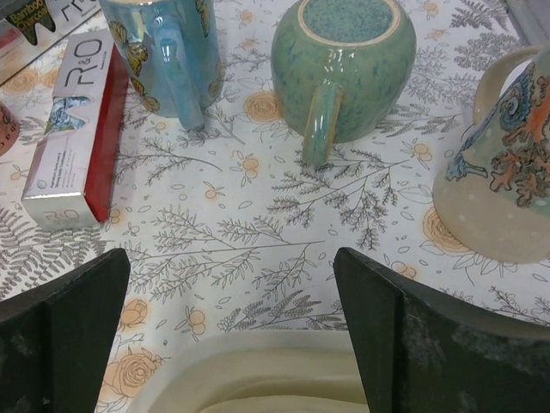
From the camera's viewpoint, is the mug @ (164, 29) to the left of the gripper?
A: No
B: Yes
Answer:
B
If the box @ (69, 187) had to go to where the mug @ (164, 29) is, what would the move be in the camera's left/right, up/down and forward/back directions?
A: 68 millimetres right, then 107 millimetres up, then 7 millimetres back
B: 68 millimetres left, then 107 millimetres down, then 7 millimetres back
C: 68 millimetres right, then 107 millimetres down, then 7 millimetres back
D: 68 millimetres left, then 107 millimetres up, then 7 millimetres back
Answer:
A
